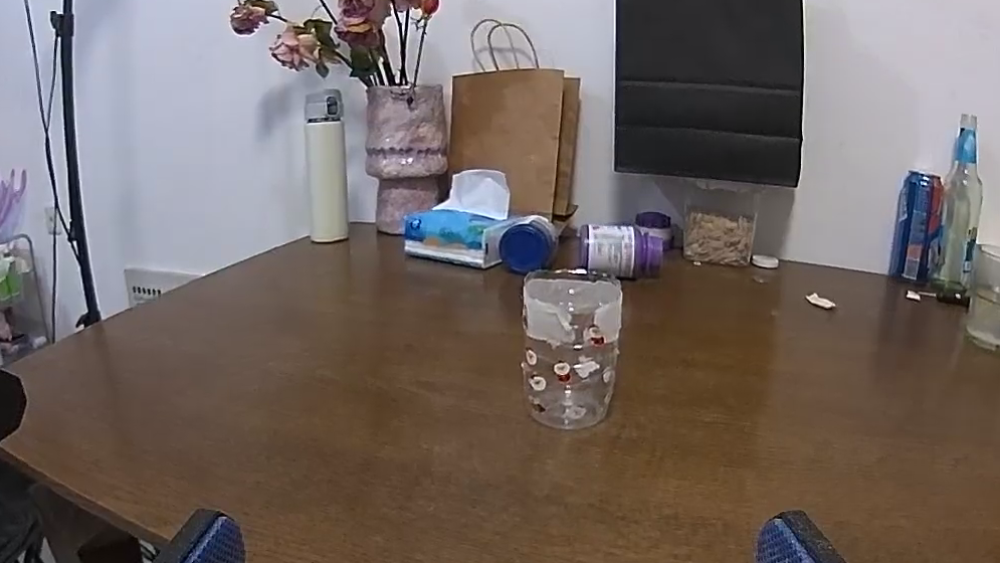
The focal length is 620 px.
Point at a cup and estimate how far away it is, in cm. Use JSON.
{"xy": [572, 349], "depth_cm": 38.0}
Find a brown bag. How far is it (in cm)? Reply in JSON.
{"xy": [517, 133], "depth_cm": 87.9}
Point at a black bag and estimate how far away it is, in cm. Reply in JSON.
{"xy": [710, 67], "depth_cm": 71.1}
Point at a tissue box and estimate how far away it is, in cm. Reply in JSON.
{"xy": [456, 238], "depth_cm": 78.2}
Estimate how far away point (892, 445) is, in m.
0.373
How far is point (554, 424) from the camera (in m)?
0.410
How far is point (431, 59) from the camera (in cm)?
95.8
